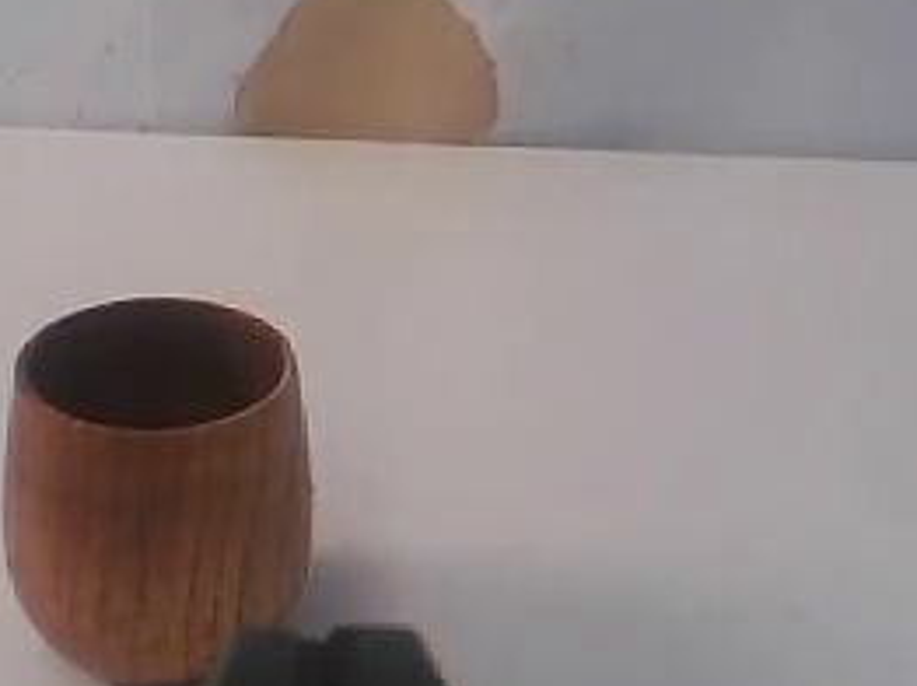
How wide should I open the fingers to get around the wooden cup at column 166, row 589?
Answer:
2.8 inches.
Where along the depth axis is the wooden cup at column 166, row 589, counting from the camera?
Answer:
15.1 inches.
